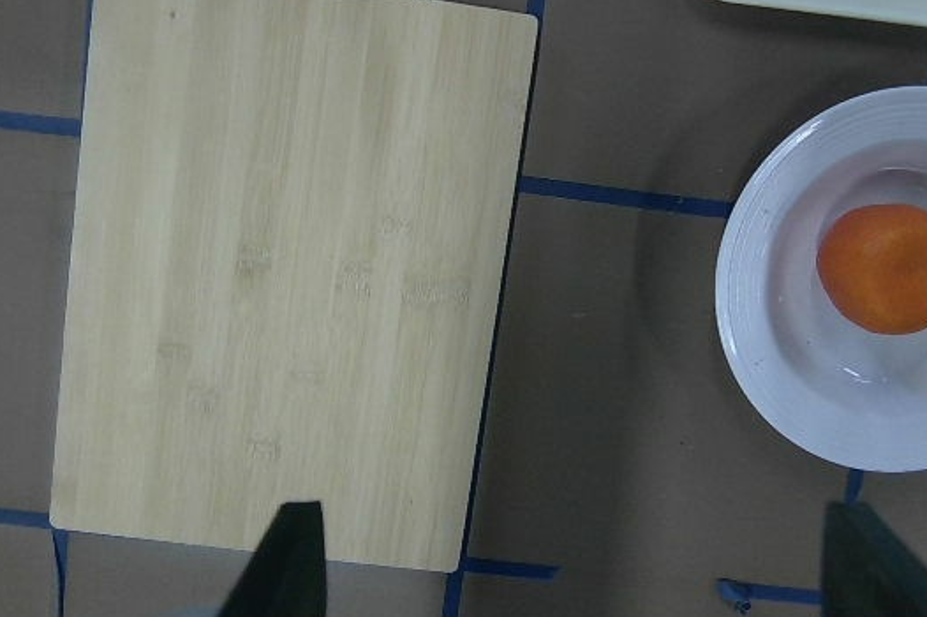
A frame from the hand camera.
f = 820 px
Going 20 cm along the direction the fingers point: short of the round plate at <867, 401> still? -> yes
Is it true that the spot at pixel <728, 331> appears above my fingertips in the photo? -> yes
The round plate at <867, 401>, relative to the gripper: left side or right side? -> right
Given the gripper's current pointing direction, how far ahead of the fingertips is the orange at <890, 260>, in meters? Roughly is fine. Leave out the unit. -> 0.27
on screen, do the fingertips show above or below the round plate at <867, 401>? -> below
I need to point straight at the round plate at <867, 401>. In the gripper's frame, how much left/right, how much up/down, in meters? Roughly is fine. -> right 0.21, down 0.08
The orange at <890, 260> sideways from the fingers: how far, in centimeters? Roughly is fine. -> right 19
